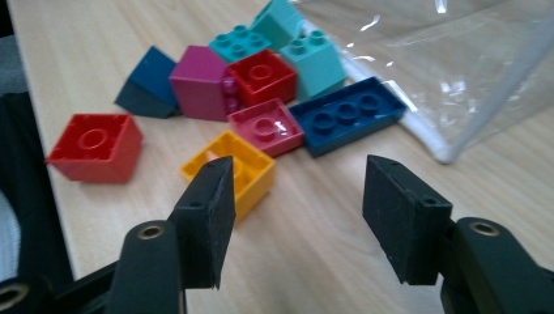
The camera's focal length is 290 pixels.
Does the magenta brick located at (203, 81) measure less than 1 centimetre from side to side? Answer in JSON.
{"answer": false}
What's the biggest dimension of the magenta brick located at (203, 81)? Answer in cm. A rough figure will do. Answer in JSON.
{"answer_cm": 5}
